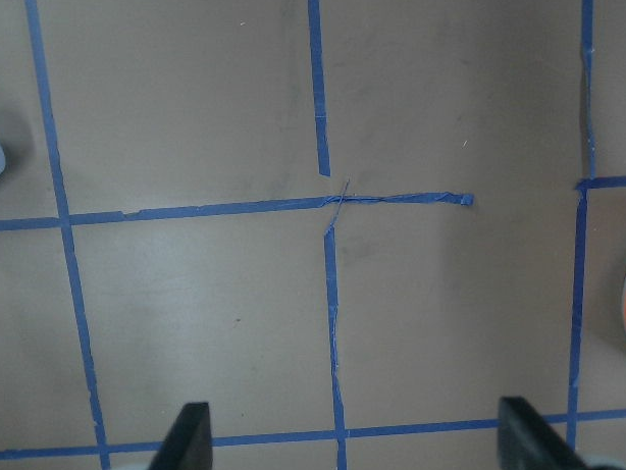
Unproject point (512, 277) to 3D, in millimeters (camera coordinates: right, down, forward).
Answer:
(190, 41, 451)

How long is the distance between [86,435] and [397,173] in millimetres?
405

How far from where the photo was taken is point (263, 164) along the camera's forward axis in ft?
1.418

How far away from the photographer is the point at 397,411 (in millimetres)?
473

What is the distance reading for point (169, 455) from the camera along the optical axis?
4.48 inches

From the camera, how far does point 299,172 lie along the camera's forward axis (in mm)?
433

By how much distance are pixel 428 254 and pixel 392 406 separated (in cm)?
15.9

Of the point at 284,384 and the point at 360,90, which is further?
the point at 284,384

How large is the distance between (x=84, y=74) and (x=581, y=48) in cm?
43.9

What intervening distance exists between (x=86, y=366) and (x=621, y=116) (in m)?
0.556

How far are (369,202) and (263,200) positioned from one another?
0.321 feet

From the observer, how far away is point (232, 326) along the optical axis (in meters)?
0.458

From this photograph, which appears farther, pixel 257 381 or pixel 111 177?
pixel 257 381

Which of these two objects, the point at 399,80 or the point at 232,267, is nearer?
the point at 399,80

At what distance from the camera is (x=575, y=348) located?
0.463 metres

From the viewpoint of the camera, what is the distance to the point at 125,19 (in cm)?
41.1

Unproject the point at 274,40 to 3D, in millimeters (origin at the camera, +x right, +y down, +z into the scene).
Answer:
(-33, -170, 414)

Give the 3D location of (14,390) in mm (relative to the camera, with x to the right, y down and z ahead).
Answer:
(-297, 156, 469)

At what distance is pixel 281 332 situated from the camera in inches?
18.08

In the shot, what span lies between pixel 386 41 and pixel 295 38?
8.0cm

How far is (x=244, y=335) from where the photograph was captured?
0.460 metres
